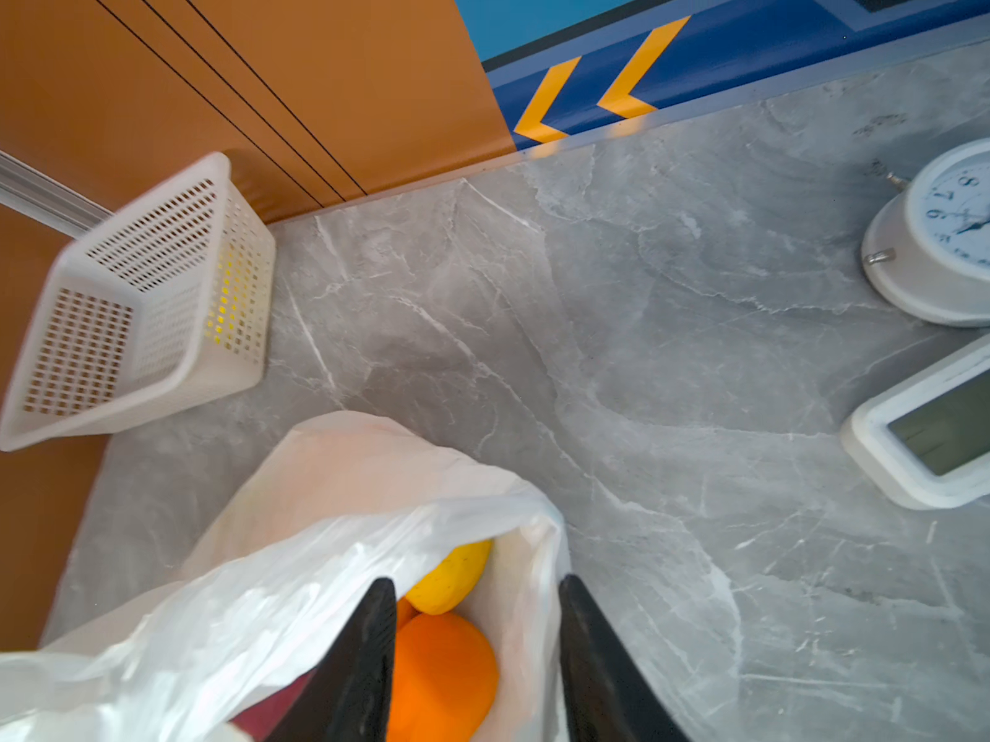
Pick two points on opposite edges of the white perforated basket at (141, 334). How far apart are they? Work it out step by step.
True size ≈ 36.2 cm
Opposite edges: (3, 402), (275, 244)
Apparent size = √((275 − 3)² + (402 − 244)²) = 315 px
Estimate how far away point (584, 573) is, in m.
0.28
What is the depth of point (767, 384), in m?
0.27
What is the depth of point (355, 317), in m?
0.45
